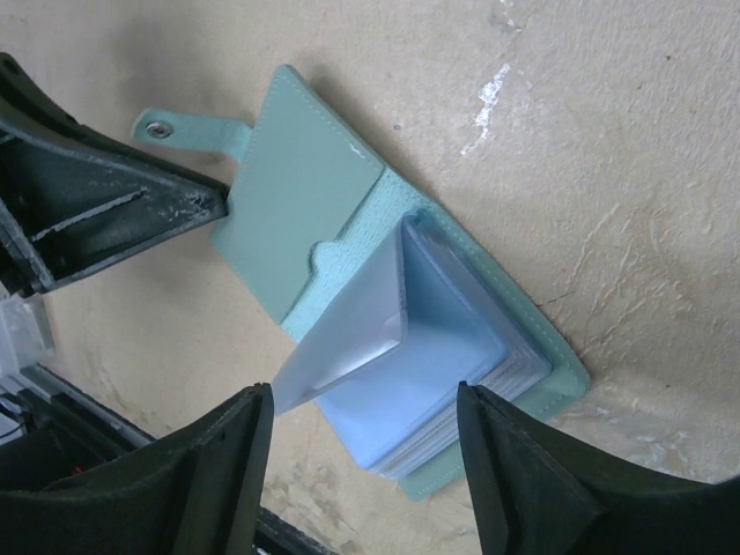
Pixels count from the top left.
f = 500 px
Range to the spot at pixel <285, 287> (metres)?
0.225 m.
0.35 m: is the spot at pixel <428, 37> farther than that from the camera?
No.
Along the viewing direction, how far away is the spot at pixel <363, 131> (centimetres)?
19.1 cm.
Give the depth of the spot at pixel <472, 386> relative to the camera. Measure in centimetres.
14.3 cm.
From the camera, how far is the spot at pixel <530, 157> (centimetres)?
15.6 cm.
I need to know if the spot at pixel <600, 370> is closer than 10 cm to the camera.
No.
